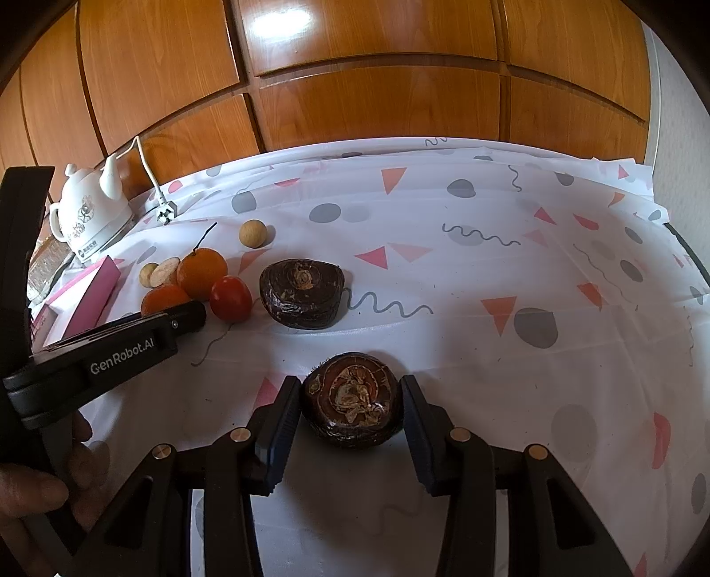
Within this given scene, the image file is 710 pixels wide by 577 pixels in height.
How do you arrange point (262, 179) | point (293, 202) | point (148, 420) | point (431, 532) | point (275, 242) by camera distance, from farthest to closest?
1. point (262, 179)
2. point (293, 202)
3. point (275, 242)
4. point (148, 420)
5. point (431, 532)

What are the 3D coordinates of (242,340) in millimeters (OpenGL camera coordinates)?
(-63, -18, -154)

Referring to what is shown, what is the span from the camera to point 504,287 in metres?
0.156

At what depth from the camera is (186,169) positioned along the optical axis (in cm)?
39.1

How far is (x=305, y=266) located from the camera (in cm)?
15.8

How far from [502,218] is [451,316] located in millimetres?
135

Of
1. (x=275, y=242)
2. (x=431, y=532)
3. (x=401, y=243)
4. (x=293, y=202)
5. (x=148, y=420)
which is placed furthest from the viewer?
(x=293, y=202)

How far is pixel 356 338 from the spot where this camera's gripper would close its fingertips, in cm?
2.6

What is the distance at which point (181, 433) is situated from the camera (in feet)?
0.369

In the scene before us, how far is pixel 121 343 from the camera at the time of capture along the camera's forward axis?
0.245ft

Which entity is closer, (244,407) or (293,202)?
(244,407)

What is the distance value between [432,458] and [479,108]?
0.441 metres

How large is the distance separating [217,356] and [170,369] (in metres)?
0.036

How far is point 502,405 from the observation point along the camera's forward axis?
10.6cm

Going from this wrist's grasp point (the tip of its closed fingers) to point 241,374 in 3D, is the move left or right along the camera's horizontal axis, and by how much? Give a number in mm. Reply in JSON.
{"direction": "left", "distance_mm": 59}

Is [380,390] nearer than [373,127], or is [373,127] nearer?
[380,390]

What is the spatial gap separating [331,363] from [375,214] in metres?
0.165

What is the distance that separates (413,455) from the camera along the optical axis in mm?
84

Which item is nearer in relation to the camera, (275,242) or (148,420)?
(148,420)

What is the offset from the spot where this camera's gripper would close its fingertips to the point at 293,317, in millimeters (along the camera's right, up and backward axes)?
(-30, 32, -14)

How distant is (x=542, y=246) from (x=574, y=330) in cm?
9.0

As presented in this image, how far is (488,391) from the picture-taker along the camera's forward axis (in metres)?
0.113

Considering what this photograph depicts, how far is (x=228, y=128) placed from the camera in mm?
342

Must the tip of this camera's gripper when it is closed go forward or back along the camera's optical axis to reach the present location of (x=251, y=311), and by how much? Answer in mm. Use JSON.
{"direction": "forward", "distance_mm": 41}

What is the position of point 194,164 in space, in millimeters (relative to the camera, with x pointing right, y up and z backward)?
(-277, 261, -385)

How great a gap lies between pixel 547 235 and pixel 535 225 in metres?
0.017

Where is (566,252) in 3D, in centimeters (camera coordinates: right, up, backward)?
(18.4, 4.8, -17.1)
